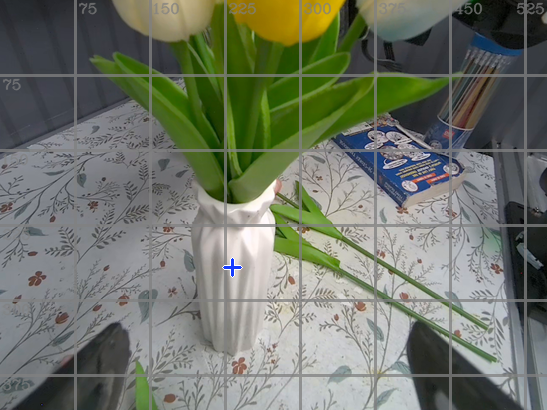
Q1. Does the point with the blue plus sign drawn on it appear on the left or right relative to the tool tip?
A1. left

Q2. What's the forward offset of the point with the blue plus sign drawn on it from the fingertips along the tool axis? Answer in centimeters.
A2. 7.8 cm

